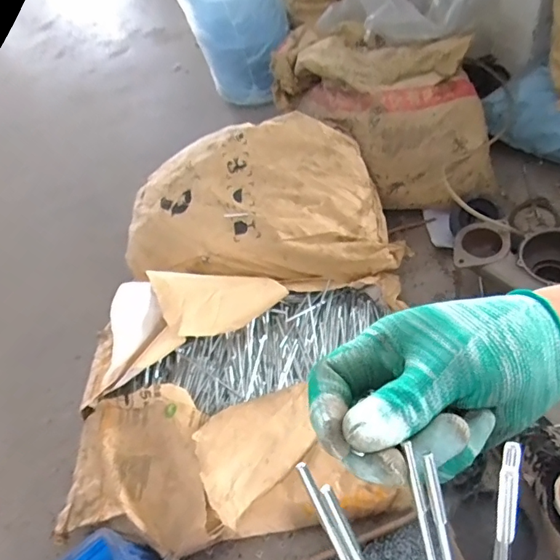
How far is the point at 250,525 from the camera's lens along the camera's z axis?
739 millimetres

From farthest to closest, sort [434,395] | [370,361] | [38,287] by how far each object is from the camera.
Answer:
1. [38,287]
2. [370,361]
3. [434,395]

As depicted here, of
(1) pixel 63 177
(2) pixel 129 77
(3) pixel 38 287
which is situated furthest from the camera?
(2) pixel 129 77

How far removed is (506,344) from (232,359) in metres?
0.739

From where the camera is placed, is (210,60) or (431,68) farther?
(210,60)

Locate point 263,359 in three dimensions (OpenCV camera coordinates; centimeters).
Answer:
(-2.7, 15.8, 89.9)

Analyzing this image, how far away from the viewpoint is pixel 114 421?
0.854 metres

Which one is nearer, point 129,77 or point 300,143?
point 300,143

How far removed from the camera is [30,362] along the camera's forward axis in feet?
3.779

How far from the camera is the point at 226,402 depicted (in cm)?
85.7

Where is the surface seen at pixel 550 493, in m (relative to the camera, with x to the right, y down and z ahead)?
(0.389, 0.309, 0.586)

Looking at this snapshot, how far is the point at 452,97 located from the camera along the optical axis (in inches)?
38.28

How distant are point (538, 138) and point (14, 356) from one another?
51.90 inches

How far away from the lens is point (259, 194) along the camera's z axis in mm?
939

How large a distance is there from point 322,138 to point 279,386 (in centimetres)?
49.6

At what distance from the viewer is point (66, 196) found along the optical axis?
1.406m

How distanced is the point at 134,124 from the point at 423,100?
984mm

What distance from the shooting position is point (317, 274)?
0.940 m

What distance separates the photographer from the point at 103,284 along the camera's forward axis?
128.0 centimetres

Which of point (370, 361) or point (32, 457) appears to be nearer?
point (370, 361)

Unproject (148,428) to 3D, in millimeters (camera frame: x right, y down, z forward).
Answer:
(-227, 267, 841)

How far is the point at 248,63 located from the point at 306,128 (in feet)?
2.008

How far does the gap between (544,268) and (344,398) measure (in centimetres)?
82.8
